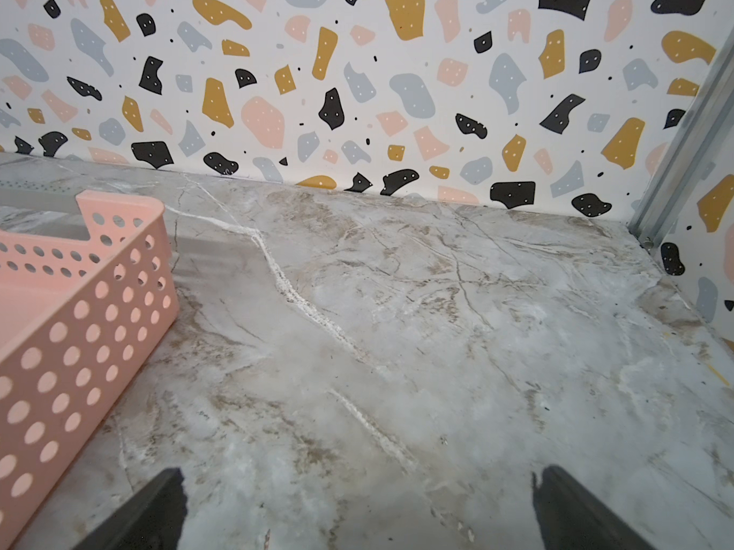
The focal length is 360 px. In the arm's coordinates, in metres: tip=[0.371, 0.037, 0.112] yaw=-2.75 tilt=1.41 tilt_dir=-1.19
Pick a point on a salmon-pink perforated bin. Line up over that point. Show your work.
Salmon-pink perforated bin: at (23, 407)
Where the gripper would land: below the picture
Error right in the picture ≈ -0.141 m
Error up in the picture ≈ 0.049 m
Picture right, in the arm's axes = (cos(yaw), sin(yaw)) = (cos(-2.75), sin(-2.75)) = (-0.924, -0.382)
Picture up, in the arm's axes = (-sin(yaw), cos(yaw)) = (0.382, -0.924)
Move = error right * picture right + error up * picture up = -0.141 * (-0.924, -0.382) + 0.049 * (0.382, -0.924) = (0.149, 0.009) m
New position = tip + move = (0.371, 0.037) + (0.149, 0.009) = (0.520, 0.046) m
Distance to move = sqrt(0.149^2 + 0.009^2) = 0.149 m
Lined up before moving (within 0.02 m)? 0.149 >= 0.02, so no
